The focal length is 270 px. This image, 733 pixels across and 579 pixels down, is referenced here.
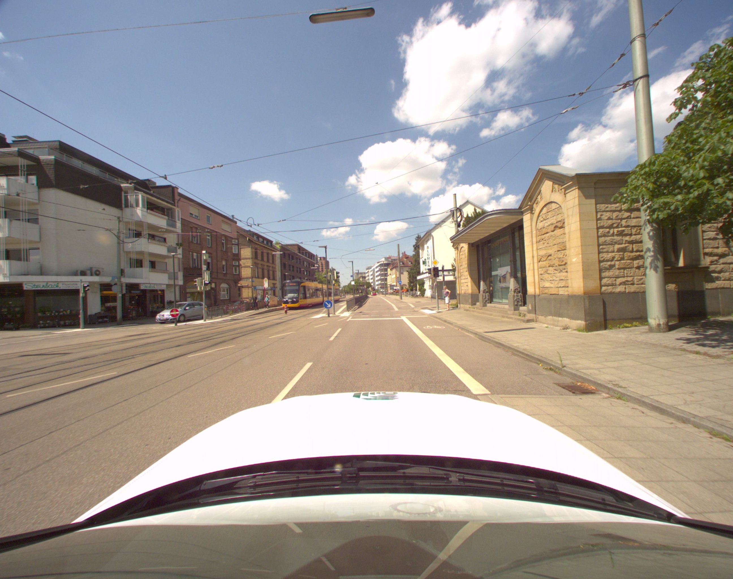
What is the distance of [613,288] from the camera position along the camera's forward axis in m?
7.94

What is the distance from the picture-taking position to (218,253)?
40.9 metres

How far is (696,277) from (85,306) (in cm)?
3501

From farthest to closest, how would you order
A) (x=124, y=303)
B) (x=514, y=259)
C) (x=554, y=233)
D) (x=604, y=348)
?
(x=124, y=303), (x=514, y=259), (x=554, y=233), (x=604, y=348)

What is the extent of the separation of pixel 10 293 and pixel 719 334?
1509 inches

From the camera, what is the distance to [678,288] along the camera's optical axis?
7.91 meters

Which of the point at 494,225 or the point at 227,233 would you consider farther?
the point at 227,233

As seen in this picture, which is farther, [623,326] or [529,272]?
[529,272]

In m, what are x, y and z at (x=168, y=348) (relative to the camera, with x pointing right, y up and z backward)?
(-7.00, -2.06, -9.44)

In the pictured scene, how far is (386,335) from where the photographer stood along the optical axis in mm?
9969

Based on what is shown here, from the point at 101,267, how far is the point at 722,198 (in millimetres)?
34066

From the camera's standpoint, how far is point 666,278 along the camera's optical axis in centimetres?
793

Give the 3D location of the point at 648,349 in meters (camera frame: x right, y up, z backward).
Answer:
(5.81, -1.27, -5.76)

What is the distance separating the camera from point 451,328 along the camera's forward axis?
37.6 feet

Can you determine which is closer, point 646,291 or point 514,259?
point 646,291

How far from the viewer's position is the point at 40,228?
19.9 metres

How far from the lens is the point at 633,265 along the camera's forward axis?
7946mm

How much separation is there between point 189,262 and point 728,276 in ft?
140

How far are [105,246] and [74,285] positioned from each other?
4.84 metres

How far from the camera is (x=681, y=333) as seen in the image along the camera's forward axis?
22.0ft

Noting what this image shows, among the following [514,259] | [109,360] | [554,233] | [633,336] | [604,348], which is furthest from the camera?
[514,259]

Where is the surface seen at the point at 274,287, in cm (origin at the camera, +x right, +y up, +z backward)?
(-2259, 12, -6367)

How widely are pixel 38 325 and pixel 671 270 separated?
1385 inches
